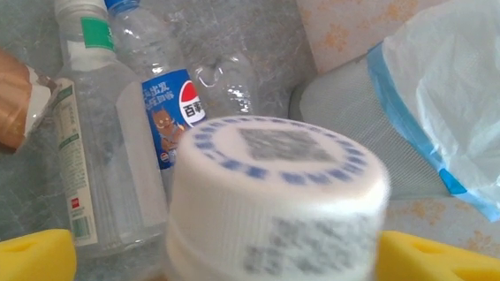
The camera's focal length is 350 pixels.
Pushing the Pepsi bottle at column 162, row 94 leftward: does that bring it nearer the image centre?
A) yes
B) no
B
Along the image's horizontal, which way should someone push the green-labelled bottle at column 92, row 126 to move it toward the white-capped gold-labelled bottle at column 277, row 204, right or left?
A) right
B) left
A
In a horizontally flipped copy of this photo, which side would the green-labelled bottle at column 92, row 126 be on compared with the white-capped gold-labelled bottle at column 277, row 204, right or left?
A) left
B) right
B
